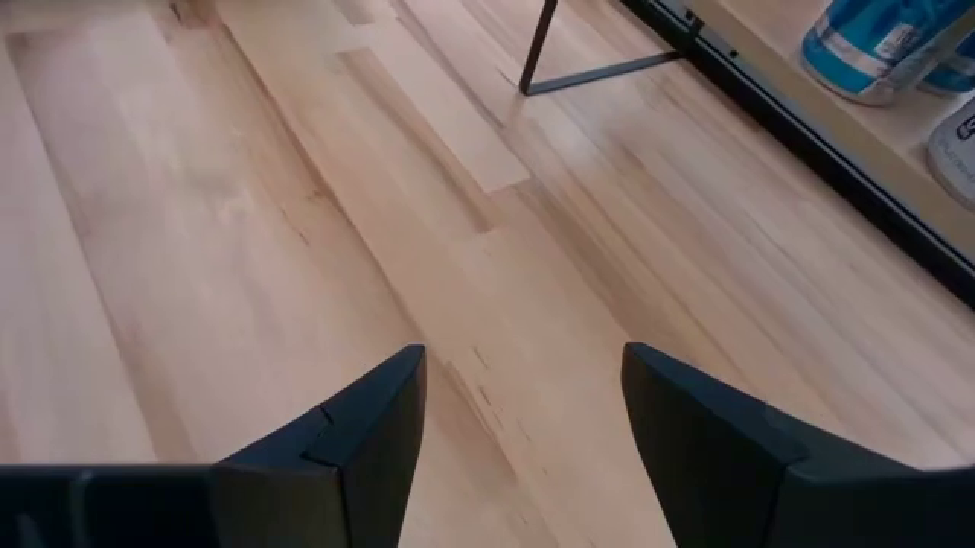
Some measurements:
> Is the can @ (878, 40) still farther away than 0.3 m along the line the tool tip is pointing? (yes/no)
No.
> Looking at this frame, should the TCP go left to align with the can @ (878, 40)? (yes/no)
No.
